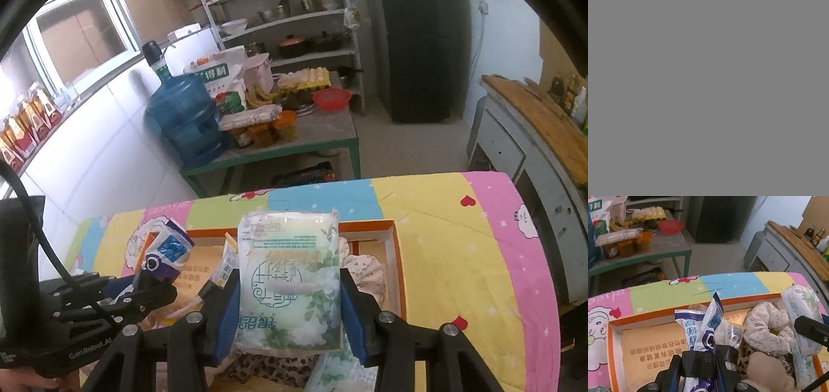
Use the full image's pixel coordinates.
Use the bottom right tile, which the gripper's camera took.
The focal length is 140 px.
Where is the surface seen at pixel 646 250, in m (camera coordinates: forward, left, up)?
(0.731, 0.342, 0.257)

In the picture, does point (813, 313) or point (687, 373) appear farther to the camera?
point (813, 313)

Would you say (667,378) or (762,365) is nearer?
(667,378)

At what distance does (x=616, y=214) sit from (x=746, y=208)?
1.546 metres

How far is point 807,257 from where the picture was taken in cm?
70.7

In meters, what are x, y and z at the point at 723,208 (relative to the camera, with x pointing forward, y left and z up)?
(1.543, -0.204, 1.086)

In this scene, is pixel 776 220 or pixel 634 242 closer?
pixel 634 242

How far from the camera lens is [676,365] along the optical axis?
9.1cm

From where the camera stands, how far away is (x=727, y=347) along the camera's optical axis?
6.05 inches

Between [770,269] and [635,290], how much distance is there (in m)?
1.027

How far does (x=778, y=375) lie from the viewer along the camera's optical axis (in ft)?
0.371

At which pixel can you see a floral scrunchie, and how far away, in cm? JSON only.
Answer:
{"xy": [767, 330], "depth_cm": 18.4}

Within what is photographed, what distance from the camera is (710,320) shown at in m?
0.113

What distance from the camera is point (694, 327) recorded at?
0.112 m

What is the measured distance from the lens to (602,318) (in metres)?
0.171

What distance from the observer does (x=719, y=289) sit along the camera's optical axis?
256mm

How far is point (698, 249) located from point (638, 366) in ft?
5.709

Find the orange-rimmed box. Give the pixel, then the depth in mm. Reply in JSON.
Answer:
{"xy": [665, 315], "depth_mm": 176}

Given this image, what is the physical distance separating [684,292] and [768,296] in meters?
0.144
